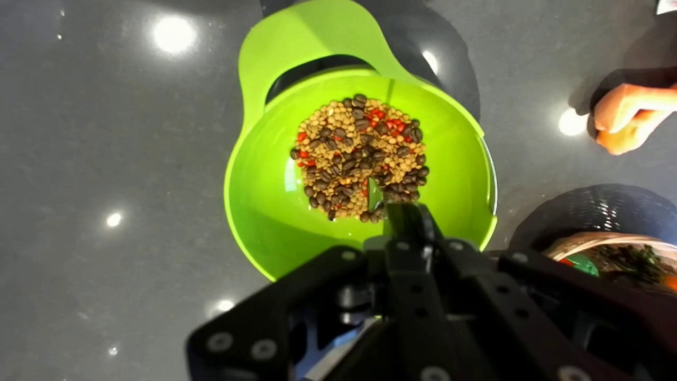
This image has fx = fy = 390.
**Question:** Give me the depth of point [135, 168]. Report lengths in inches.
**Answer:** 14 inches.

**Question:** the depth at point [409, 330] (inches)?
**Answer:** 3 inches.

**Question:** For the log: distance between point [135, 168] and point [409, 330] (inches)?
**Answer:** 14 inches.

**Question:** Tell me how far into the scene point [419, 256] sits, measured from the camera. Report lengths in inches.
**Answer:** 5 inches.

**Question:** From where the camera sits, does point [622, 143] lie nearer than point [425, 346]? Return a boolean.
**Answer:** False

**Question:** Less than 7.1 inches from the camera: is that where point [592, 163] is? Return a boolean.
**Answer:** False

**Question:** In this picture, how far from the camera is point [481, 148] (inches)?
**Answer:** 10 inches.

